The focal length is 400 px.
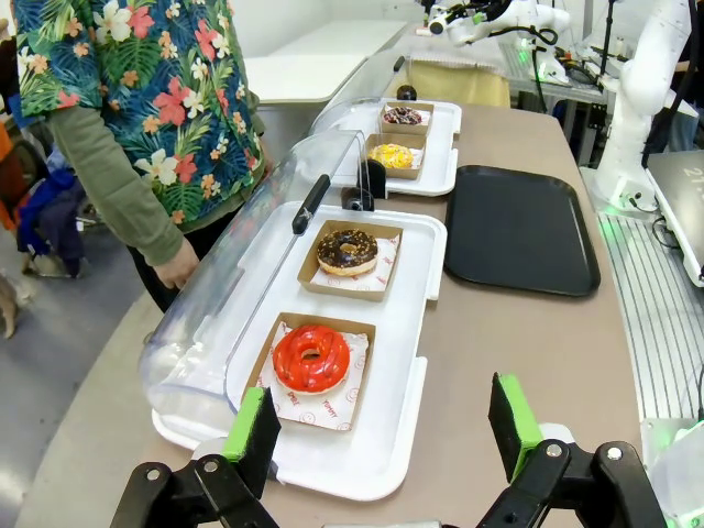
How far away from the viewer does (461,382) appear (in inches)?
18.25

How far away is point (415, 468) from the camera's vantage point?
39.1 centimetres

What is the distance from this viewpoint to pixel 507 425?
0.111 m

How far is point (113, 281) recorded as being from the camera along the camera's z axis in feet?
6.256

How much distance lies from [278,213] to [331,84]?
3.367 feet

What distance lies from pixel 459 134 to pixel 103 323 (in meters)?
1.781

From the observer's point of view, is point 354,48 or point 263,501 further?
point 354,48

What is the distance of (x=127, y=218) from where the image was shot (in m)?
0.564

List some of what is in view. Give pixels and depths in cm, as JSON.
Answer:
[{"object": "tray", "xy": [520, 224], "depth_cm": 66.9}]

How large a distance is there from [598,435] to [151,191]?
2.404ft

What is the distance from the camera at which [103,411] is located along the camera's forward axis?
1.347 meters

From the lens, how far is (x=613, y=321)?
0.502 m

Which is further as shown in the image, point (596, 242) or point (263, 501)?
point (596, 242)

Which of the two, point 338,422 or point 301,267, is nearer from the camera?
point 338,422

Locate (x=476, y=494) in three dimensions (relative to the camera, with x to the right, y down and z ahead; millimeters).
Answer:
(132, 238, 363)

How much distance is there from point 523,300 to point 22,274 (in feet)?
9.400

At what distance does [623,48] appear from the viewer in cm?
169.0

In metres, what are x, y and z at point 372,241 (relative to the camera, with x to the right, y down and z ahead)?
(0.031, -0.044, 0.615)
